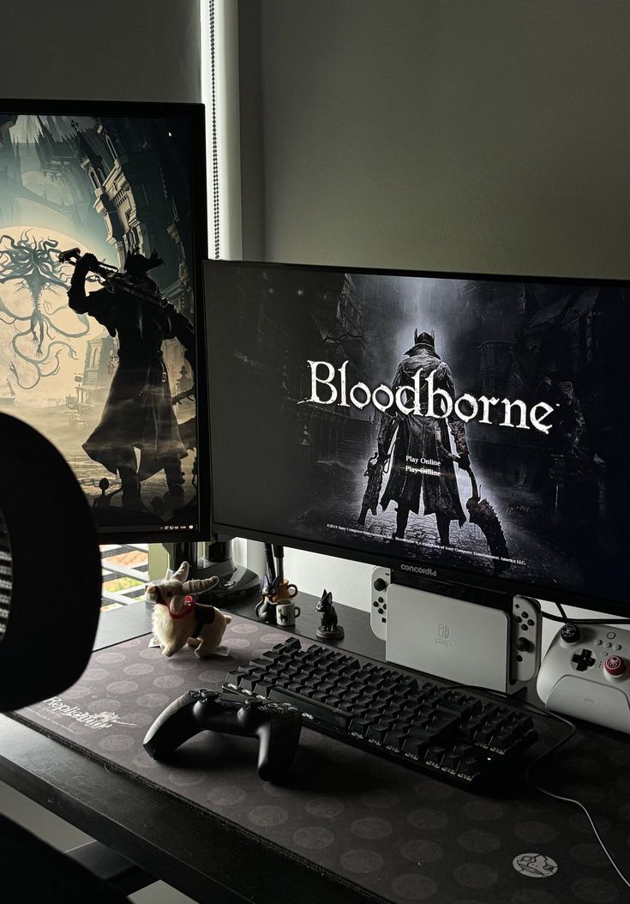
Please check if the goat plush toy @ <185, 614>'s width goes beyond 20 centimetres. Yes or no?
no
How far away does the black game controller @ <230, 722> sit from the point where this was shot? No need to be exact. Don't use digits.
one hundred forty-six centimetres
How far does the camera sit from the mechanical keyboard @ <392, 710>? No need to be exact. Don't use digits.
one hundred forty-nine centimetres
